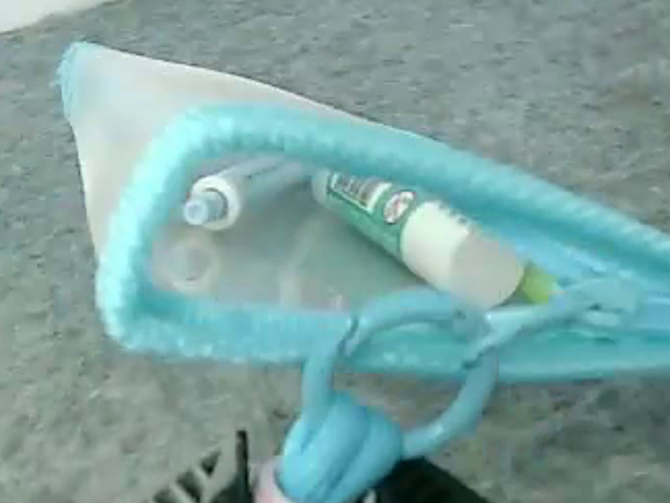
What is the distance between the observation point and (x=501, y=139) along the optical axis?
326 mm

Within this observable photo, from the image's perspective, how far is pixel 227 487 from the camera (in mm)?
114

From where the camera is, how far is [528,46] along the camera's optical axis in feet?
1.194

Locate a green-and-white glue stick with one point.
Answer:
(423, 233)

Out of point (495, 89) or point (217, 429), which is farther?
point (495, 89)

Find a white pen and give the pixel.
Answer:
(211, 198)

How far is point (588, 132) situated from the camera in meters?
0.320

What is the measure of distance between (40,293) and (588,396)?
176 mm

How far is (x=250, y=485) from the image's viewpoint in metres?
0.124

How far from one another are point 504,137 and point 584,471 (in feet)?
0.452

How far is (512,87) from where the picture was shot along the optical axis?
34.7cm

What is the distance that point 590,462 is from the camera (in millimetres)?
226

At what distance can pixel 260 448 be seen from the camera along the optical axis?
244 mm

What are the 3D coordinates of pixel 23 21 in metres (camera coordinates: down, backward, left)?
(-0.107, -0.443, 0.145)

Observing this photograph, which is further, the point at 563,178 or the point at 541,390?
the point at 563,178

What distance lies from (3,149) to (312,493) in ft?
0.961

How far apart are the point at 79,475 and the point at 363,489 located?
152 mm

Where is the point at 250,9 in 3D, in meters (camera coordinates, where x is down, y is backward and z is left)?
(-0.108, -0.420, 0.038)

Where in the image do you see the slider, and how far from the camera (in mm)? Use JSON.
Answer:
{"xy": [403, 355], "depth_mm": 123}

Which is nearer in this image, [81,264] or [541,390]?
[541,390]
